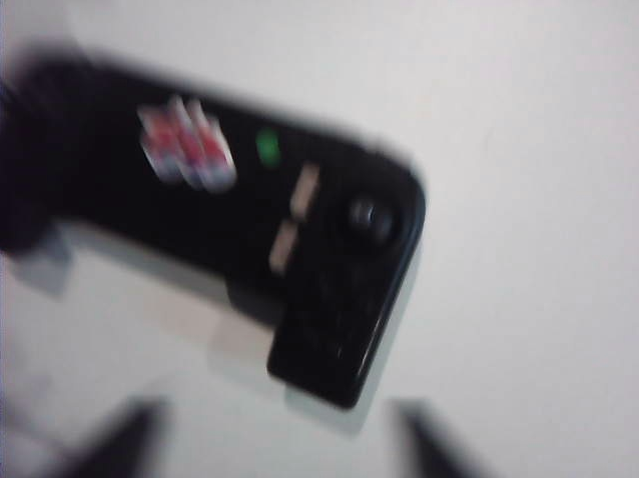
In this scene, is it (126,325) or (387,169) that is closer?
(387,169)

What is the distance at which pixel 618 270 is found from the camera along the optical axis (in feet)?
0.606

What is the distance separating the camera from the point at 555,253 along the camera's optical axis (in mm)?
191

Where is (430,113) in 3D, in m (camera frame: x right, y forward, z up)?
(0.050, 0.204, 0.056)

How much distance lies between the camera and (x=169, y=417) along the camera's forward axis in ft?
0.809

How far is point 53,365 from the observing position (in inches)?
10.44

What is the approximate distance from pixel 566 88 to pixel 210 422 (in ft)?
0.757

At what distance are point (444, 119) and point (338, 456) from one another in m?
0.167

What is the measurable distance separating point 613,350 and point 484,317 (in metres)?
0.051

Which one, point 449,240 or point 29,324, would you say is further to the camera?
point 29,324

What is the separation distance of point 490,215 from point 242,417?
0.157 meters

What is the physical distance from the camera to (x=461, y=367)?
7.99 inches

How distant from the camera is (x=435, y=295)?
0.673ft

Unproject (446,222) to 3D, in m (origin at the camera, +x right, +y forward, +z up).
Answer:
(0.057, 0.203, 0.007)

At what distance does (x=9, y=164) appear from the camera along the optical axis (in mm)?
216

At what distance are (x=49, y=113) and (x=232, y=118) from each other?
87mm

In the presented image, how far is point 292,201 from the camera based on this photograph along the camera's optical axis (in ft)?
0.628

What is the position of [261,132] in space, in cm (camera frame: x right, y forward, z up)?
(-2.5, 19.8, 4.6)

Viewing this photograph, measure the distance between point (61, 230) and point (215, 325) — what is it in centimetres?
10.6

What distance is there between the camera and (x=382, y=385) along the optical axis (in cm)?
21.4
